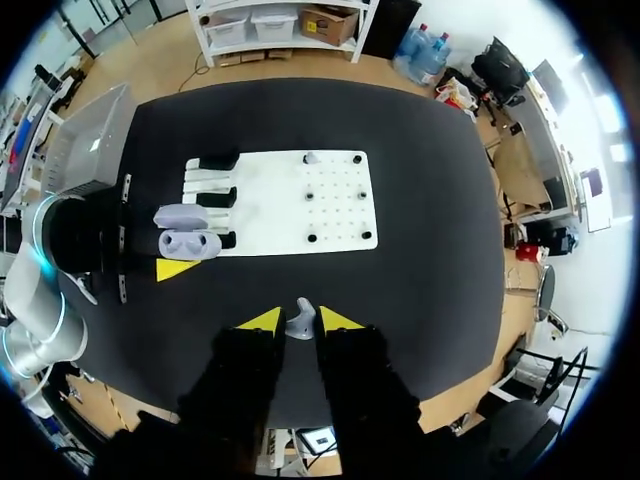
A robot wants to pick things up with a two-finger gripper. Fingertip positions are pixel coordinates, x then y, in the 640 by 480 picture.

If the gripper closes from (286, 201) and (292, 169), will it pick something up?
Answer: No

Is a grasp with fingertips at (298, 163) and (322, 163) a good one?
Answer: Yes

